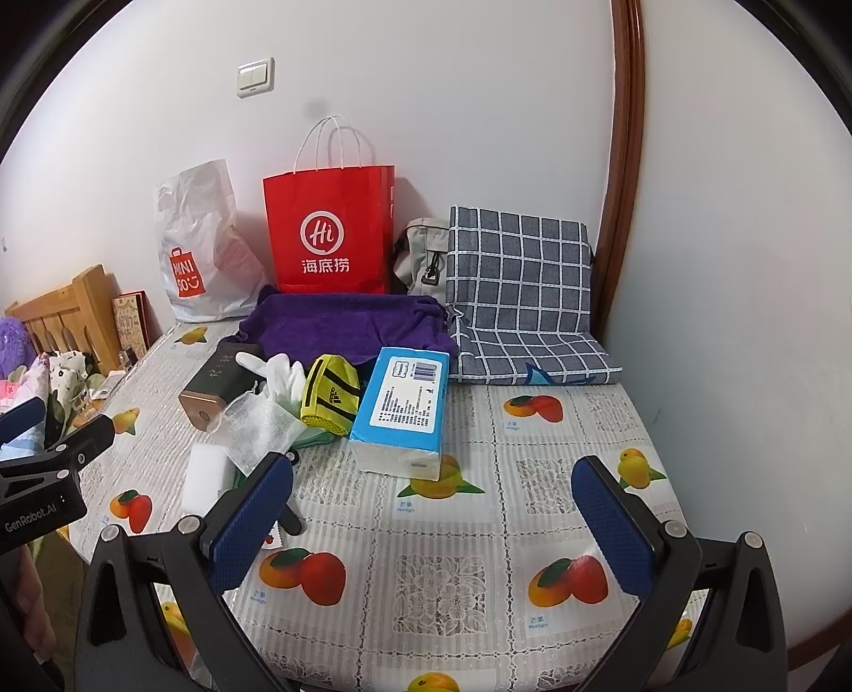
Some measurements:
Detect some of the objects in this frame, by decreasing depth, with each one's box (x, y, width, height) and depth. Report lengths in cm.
1. purple towel: [223, 286, 232, 85], 56.3 cm
2. checkered seat cushion: [446, 207, 175, 177], 54.3 cm
3. red paper bag: [264, 139, 131, 154], 53.8 cm
4. white plastic bag: [155, 160, 113, 163], 48.9 cm
5. yellow adidas pouch: [300, 355, 61, 81], 38.9 cm
6. white glove: [236, 352, 70, 66], 37.4 cm
7. dark brown box: [179, 343, 85, 88], 34.7 cm
8. white mesh cloth: [211, 392, 96, 84], 31.6 cm
9. blue and white box: [349, 347, 100, 133], 31.5 cm

